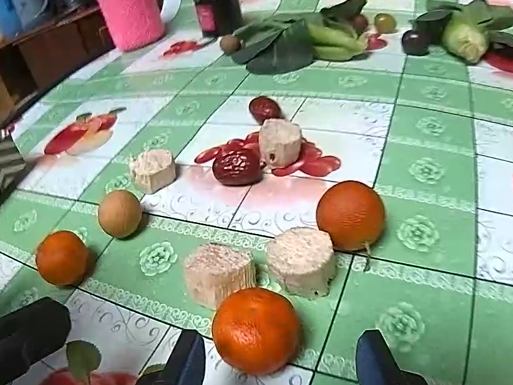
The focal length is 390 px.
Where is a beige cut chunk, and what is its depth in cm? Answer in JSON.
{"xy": [216, 271], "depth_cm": 16.0}
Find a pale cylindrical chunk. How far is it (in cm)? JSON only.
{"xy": [279, 136], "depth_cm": 21.9}
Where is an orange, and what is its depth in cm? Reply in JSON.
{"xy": [255, 327], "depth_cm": 13.2}
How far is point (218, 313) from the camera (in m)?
0.141
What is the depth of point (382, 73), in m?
0.296
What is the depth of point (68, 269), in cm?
18.3
